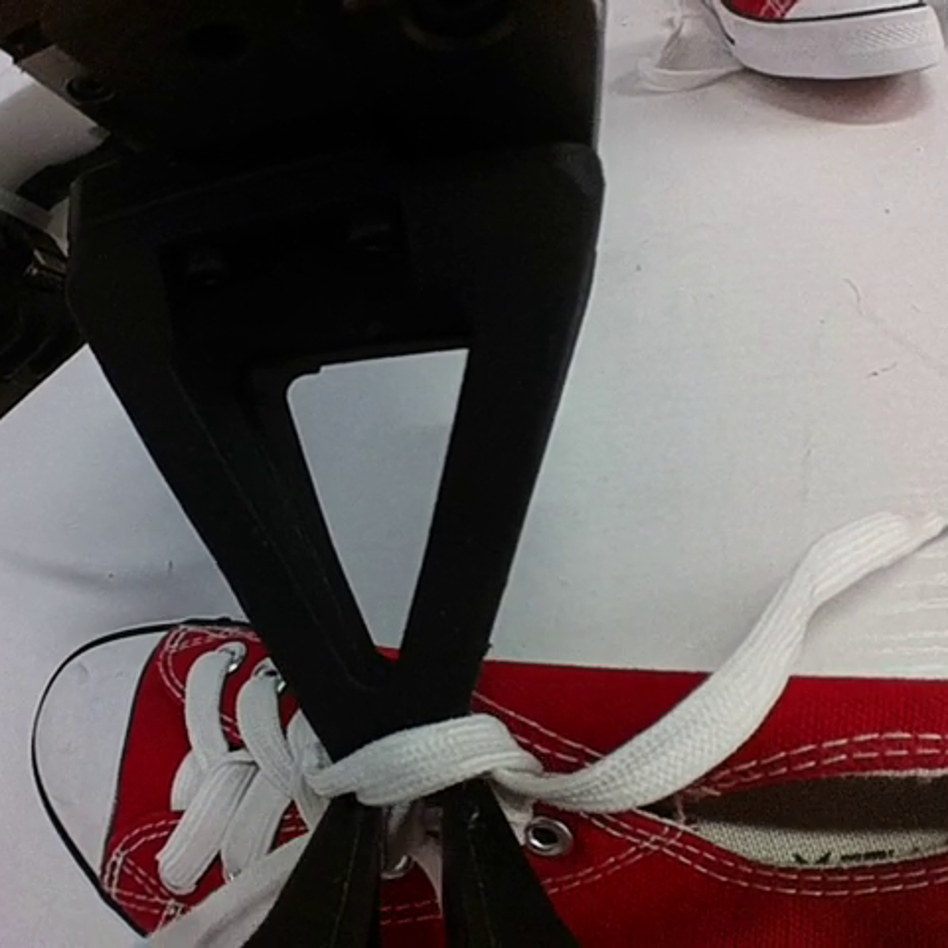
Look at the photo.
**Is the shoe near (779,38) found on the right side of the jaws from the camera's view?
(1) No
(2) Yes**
(2)

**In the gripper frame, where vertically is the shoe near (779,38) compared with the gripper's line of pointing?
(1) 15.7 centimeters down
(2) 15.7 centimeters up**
(2)

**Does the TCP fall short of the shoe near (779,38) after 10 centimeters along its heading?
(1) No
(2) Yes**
(2)

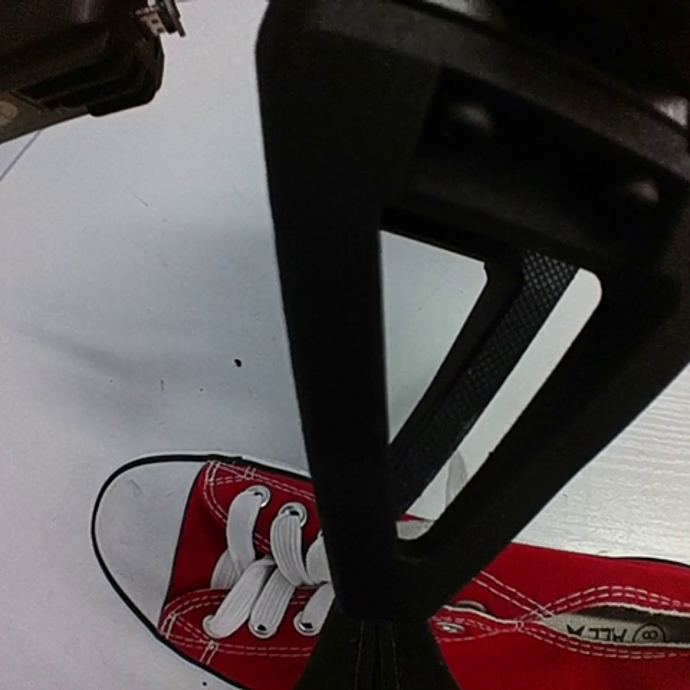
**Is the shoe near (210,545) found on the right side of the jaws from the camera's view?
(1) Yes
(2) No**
(2)

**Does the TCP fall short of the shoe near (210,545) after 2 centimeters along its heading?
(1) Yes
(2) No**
(1)

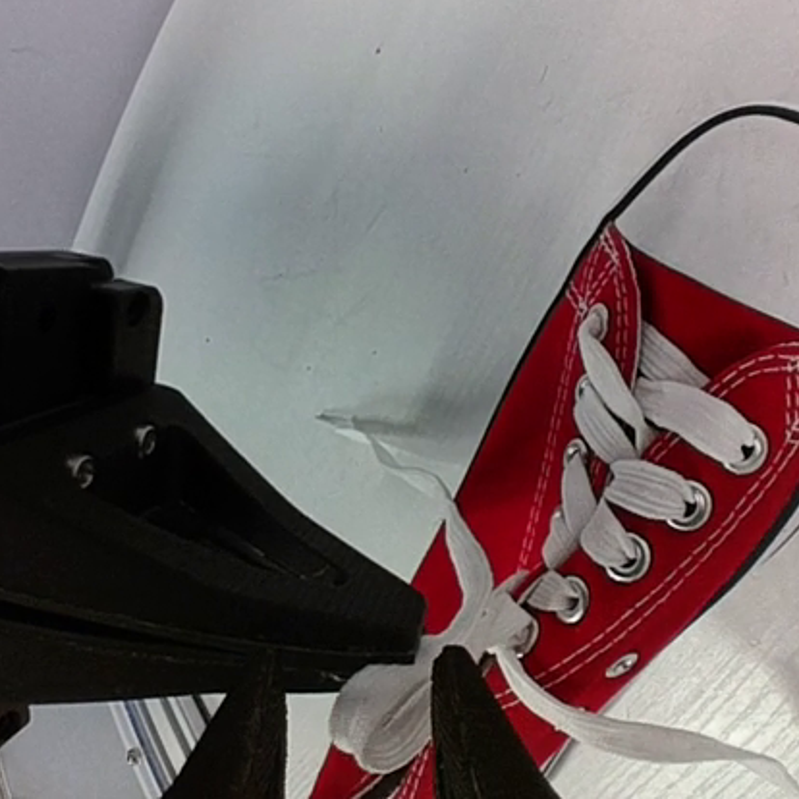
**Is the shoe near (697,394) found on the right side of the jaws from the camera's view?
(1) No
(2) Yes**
(2)

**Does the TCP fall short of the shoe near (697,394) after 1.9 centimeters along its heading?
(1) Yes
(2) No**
(1)

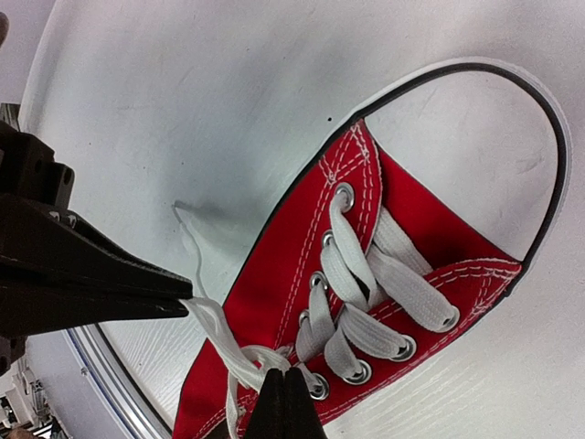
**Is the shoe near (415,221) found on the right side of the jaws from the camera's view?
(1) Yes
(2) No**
(1)

